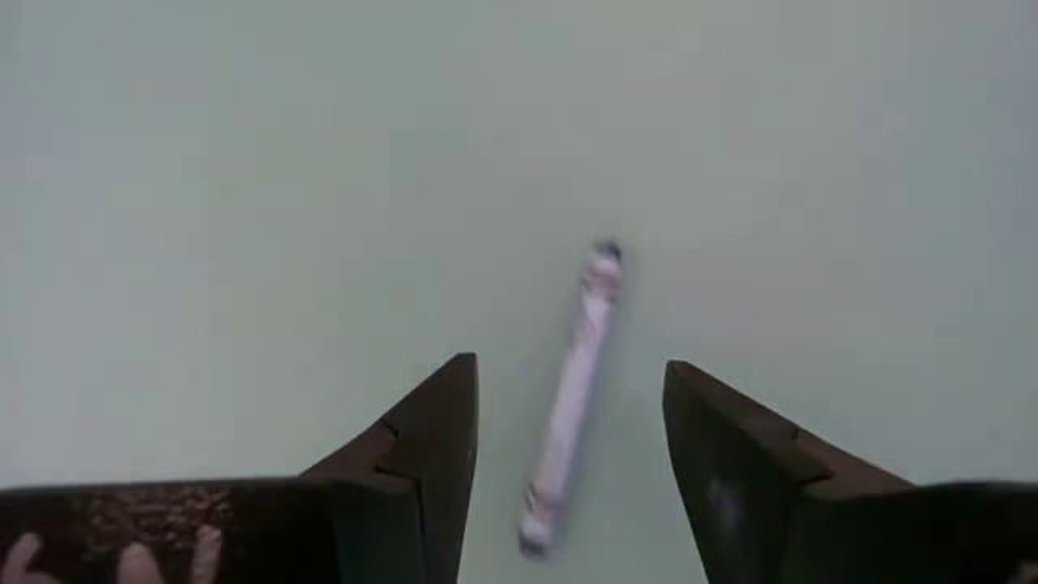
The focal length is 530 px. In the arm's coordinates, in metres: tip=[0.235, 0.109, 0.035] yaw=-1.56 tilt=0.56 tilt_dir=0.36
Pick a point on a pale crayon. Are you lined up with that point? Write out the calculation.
Pale crayon: pixel (571, 395)
Spot straight below the gripper: (595, 383)
Offset right in the picture ≈ -0.007 m
Offset up in the picture ≈ -0.003 m
Picture right, in the arm's axes = (cos(yaw), sin(yaw)) = (cos(-1.56), sin(-1.56)) = (0.011, -1.000)
Picture up, in the arm's axes = (-sin(yaw), cos(yaw)) = (1.000, 0.011)
Move = offset right × picture right + offset up × picture up = -0.007 × (0.011, -1.000) + (-0.003) × (1.000, 0.011) = (-0.003, 0.007) m
Goal = tip + move = (0.235, 0.109) + (-0.003, 0.007) = (0.232, 0.116) m
Distance to move = √((-0.003)² + 0.007²) = 0.008 m
Lined up (within 0.02 m)? 0.008 < 0.02, so yes
